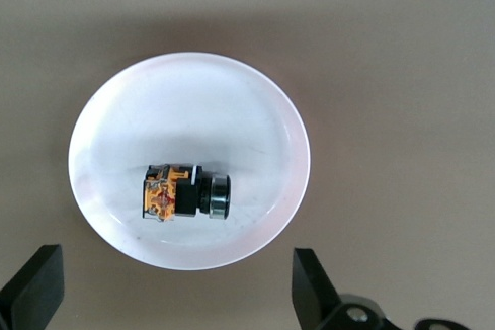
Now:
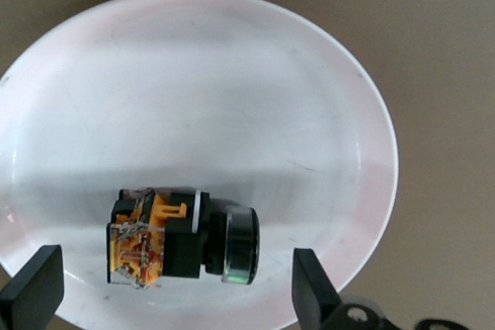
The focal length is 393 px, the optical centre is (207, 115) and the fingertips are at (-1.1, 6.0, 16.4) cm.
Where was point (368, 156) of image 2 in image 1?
[295, 143]
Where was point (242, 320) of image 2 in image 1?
[223, 250]
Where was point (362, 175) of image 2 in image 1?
[293, 155]
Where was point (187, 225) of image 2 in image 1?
[188, 181]
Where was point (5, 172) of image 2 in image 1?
[84, 153]
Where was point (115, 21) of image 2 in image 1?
[149, 68]
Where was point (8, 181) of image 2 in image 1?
[85, 159]
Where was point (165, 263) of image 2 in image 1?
[176, 205]
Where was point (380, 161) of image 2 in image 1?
[301, 149]
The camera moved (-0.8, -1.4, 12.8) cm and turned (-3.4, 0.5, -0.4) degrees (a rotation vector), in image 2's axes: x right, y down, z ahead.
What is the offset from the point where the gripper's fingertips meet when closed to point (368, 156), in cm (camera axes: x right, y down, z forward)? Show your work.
In image 1: (295, 143)
Lens distortion: small
Corrected for the turn = (295, 143) rotated by (3.4, -0.5, 0.4) degrees = (291, 120)
Disparity in x = 291 - 368 = -77 px
Pixels from centre = 291 - 207 = 84 px
Depth = (focal length · move right - pixels from centre · move ahead) / disparity = (393 · (-0.8) - 84 · 12.8) / (-77) = (-314.4 - 1075.2) / (-77) = -1389.6 / (-77) = 18.0 cm
Right of the camera = (x - centre x) · depth / focal length = (368 - 207) · 18.0 / 393 = 7.4 cm
Down from the camera = (y - centre y) · depth / focal length = (156 - 115) · 18.0 / 393 = 1.9 cm
From the fingertips = (right, down, depth) - fingertips = (7.4, 1.9, 18.0) - (-1.1, 6.0, 16.4) = (8.5, -4.1, 1.6) cm
Between the fingers? no
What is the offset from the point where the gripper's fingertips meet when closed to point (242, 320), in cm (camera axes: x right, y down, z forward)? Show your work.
In image 1: (223, 250)
Lens distortion: small
Corrected for the turn = (223, 250) rotated by (3.4, -0.5, 0.4) degrees = (218, 224)
Disparity in y = 224 - 320 = -96 px
Pixels from centre = 224 - 115 = 109 px
Depth = (focal length · move down - pixels from centre · move ahead) / disparity = (393 · (-1.4) - 109 · 12.8) / (-96) = (-550.2 - 1395.2) / (-96) = -1945.4 / (-96) = 20.3 cm
Right of the camera = (x - centre x) · depth / focal length = (242 - 207) · 20.3 / 393 = 1.8 cm
Down from the camera = (y - centre y) · depth / focal length = (320 - 115) · 20.3 / 393 = 10.6 cm
From the fingertips = (right, down, depth) - fingertips = (1.8, 10.6, 20.3) - (-1.1, 6.0, 16.4) = (2.9, 4.6, 3.9) cm
Between the fingers? no
